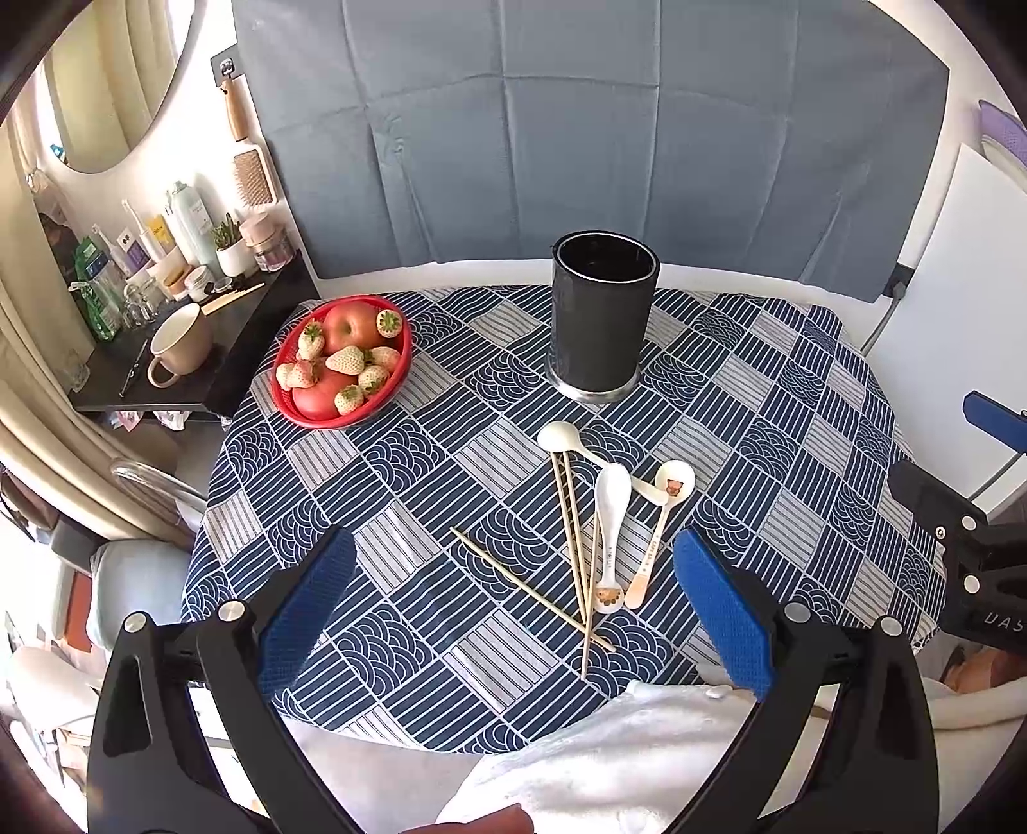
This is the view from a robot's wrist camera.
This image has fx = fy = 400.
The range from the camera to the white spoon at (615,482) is 36.4 cm.
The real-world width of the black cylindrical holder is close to 9.6 cm.
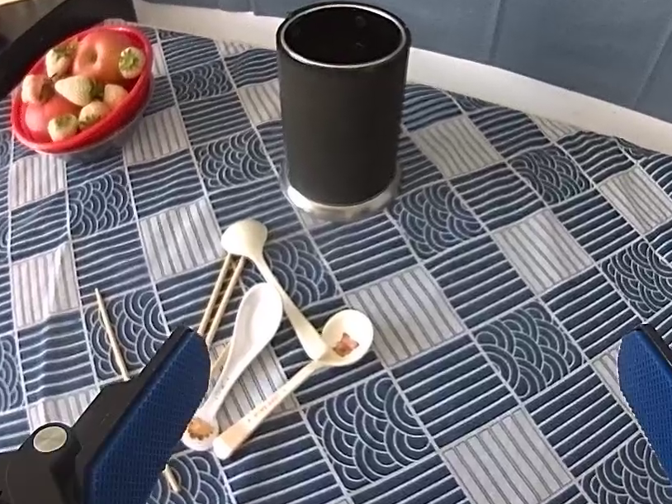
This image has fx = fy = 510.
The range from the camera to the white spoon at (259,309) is 37.2 cm.
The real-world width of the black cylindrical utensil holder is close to 9.7 cm.
